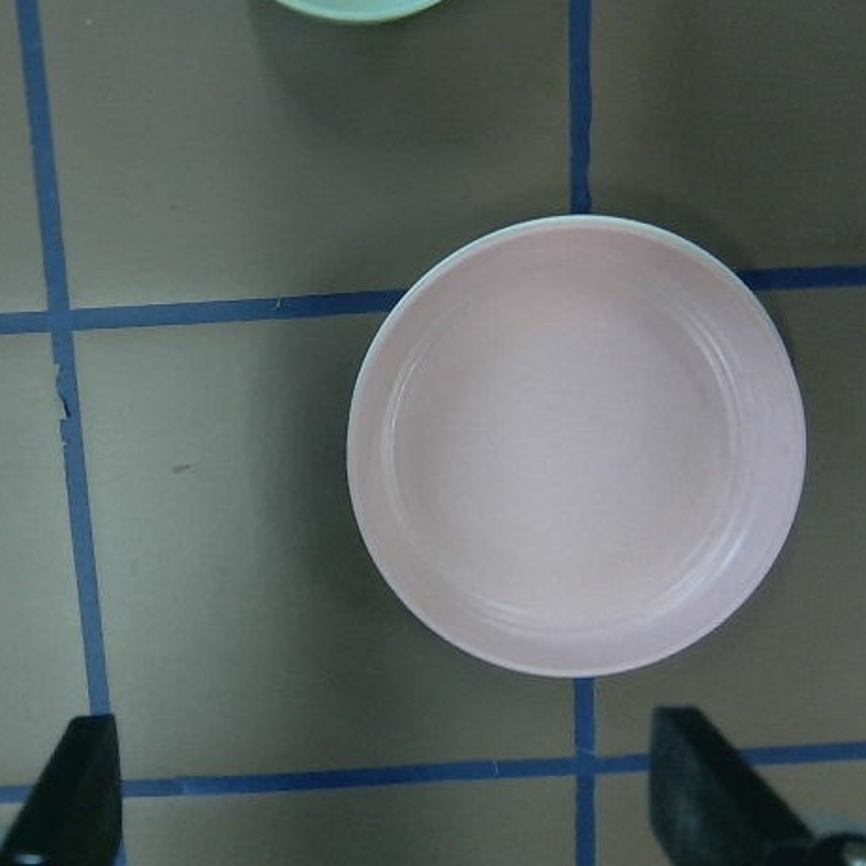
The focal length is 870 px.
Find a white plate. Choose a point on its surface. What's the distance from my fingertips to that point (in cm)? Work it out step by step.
Where the fingertips would meet: pixel (378, 730), depth ≈ 16.0 cm
White plate: pixel (579, 438), depth ≈ 41.1 cm
Ahead = object depth - fingertip depth = 41.1 - 16.0 = 25.1 cm
Right of the fingertips ≈ 11.3 cm
Down from the fingertips ≈ -4.7 cm
Total distance = sqrt(ahead^2 + right^2 + down^2) = sqrt(25.1^2 + 11.3^2 + (-4.7)^2) = 27.9 cm
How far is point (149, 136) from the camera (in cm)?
39.9
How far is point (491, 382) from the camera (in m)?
0.407
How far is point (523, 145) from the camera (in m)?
0.397
